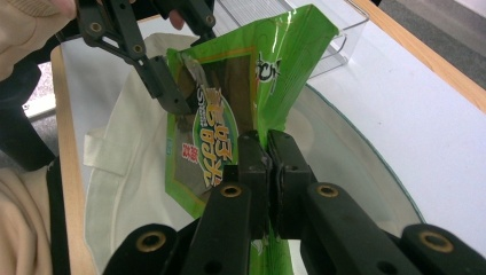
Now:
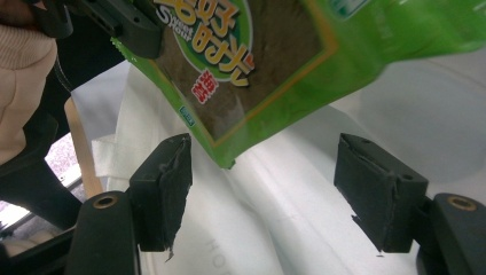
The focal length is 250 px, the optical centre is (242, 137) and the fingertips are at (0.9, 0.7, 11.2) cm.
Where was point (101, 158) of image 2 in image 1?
[90, 151]
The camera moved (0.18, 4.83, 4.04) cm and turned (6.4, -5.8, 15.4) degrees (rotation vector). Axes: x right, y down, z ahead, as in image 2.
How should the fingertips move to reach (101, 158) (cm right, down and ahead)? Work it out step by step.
Match in image 1: (90, 151)
Lens distortion: small
With the camera's turn undone = (90, 151) rotated by (-6.4, 5.8, -15.4) degrees = (132, 213)
Disparity in y = 213 - 158 = 55 px
Pixels from centre = 213 - 137 = 76 px
Depth = (focal length × move down - pixels from centre × move ahead) / disparity = (250 × 4.83 - 76 × 4.04) / 55 = (1207.5 - 307.04) / 55 = 900.46 / 55 = 16.4 cm
Right of the camera = (x - centre x) × depth / focal length = (101 - 242) × 16.4 / 250 = -9.2 cm
Down from the camera = (y - centre y) × depth / focal length = (158 - 137) × 16.4 / 250 = 1.4 cm
Offset = (right, down, depth) - fingertips = (-9.2, 1.4, 16.4) - (0.9, 0.7, 11.2) = (-10.1, 0.7, 5.2) cm
Between the fingers? no
